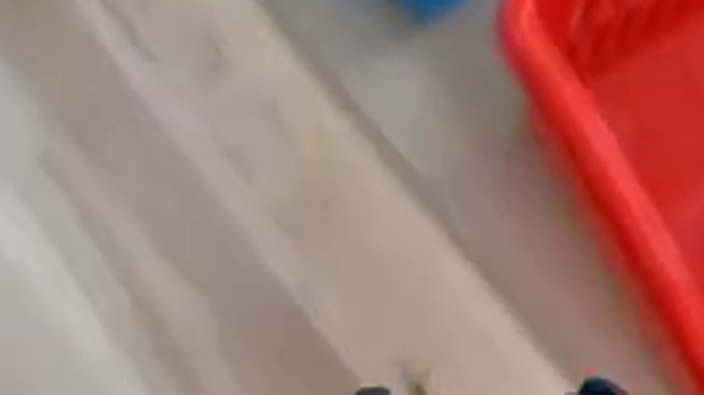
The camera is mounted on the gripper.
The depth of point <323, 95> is 36.1 centimetres.
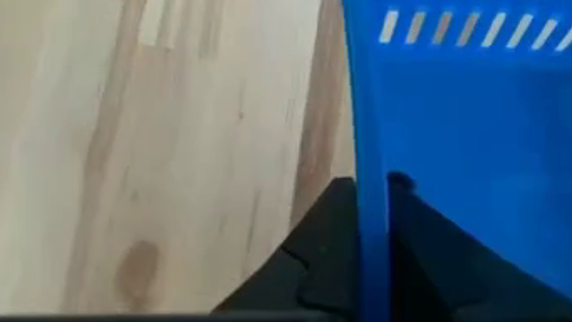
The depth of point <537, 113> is 17.2 centimetres.
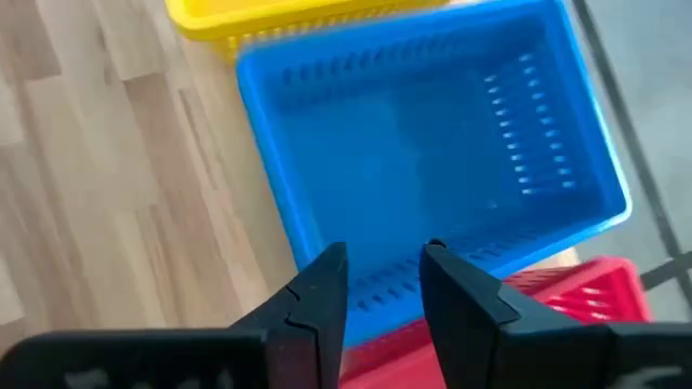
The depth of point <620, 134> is 146.5 centimetres.
